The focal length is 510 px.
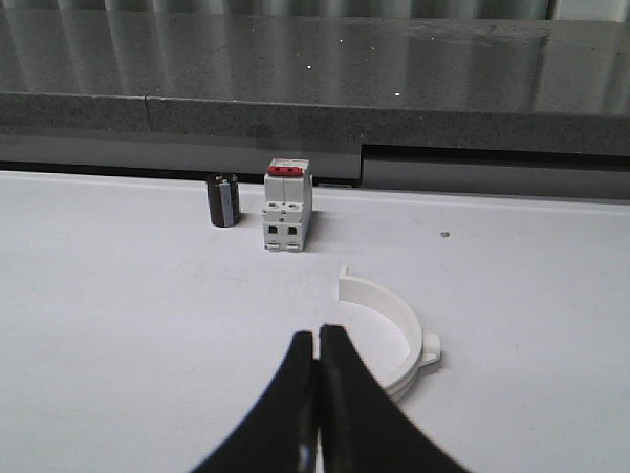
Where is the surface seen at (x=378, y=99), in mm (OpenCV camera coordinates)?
(67, -143, 538)

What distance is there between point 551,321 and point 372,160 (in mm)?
255

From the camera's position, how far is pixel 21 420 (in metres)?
0.311

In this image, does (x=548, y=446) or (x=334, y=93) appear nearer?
(x=548, y=446)

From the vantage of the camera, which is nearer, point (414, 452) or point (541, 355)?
point (414, 452)

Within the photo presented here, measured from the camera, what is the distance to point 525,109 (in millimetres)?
504

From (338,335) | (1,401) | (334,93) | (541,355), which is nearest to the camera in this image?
(338,335)

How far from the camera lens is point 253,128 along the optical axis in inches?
21.31

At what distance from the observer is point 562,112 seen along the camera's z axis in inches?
19.45

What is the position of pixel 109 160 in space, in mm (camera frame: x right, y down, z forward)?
(-240, -88, 605)

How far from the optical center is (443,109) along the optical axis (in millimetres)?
506

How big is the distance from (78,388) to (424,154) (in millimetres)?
396

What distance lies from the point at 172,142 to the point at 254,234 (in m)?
0.166

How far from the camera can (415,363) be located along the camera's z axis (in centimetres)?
32.3

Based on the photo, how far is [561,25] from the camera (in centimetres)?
92.7

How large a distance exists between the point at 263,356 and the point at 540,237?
0.944 ft

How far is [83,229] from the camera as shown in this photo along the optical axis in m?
0.502

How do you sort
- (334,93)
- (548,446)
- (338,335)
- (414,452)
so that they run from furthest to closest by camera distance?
(334,93) > (548,446) > (338,335) > (414,452)

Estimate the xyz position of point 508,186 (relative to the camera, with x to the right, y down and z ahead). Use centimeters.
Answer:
(20.7, -5.4, 55.3)

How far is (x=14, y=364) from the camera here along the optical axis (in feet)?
1.148

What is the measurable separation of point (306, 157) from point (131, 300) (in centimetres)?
25.1

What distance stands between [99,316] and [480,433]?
0.278 m

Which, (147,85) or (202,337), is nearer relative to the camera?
(202,337)
